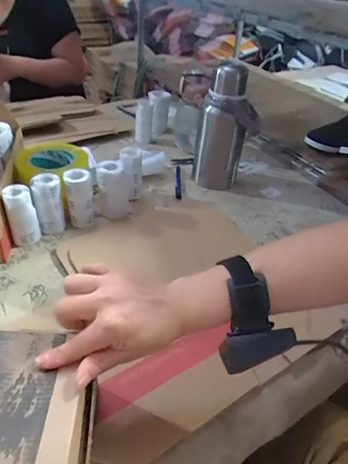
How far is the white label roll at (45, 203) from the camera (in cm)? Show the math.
Opposite edges: (44, 173), (51, 234)
Actual size ≈ 10.3 cm
Apparent size = √((51 - 44)² + (234 - 173)²) = 61 px
Focal length ≈ 370 px
Distance from the camera = focal length × actual size / apparent size = 370 × 10.3 / 61 = 62.5 cm
